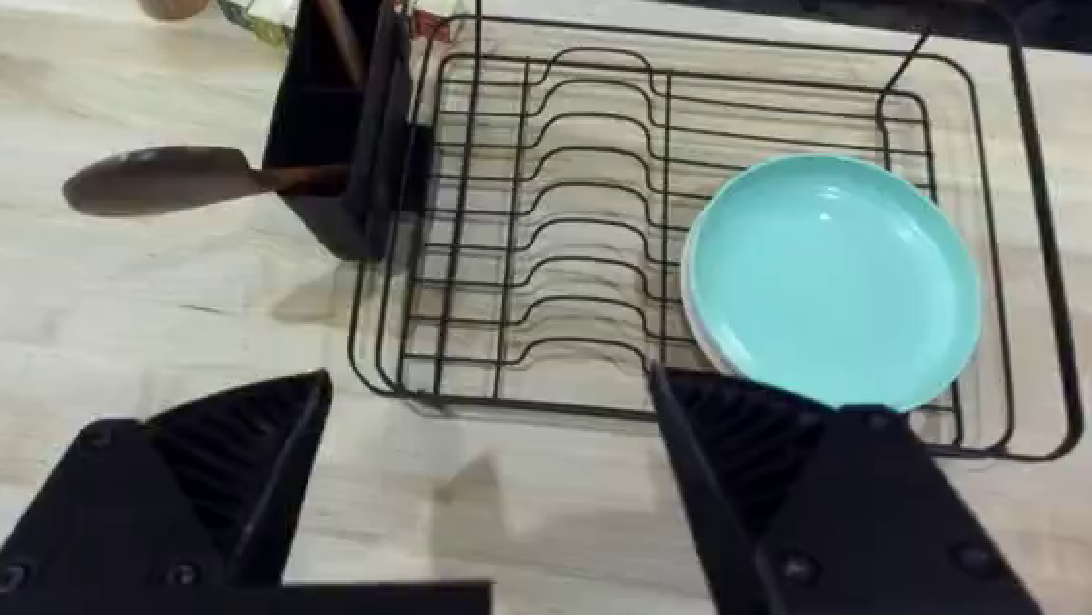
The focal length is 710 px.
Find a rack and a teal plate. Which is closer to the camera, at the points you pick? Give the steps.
Rack: pixel (590, 125), depth: about 54.8 cm
Teal plate: pixel (831, 291), depth: about 45.6 cm
Comparison: 45.6 < 54.8
Closer to the camera: teal plate
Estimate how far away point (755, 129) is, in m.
0.546
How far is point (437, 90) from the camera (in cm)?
55.0
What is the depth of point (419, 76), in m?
0.549
